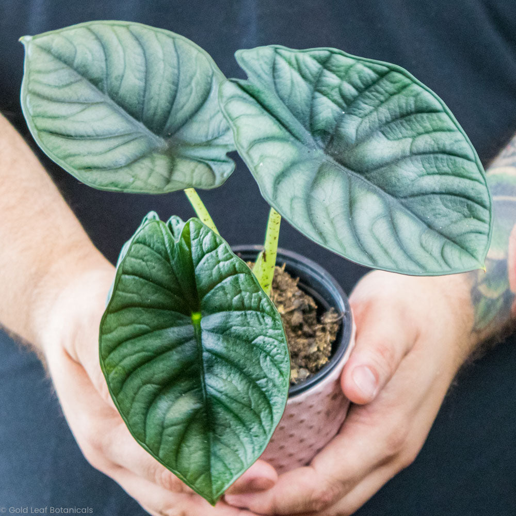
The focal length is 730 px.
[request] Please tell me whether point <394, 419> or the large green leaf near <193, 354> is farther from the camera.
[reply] point <394, 419>
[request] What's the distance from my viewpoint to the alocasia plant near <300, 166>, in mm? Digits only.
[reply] 350
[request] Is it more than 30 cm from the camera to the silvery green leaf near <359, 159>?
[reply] Yes
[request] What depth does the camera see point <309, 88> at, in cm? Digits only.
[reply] 36.7
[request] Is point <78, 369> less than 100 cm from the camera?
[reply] Yes
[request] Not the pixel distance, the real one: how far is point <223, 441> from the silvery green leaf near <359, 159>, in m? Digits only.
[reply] 0.152
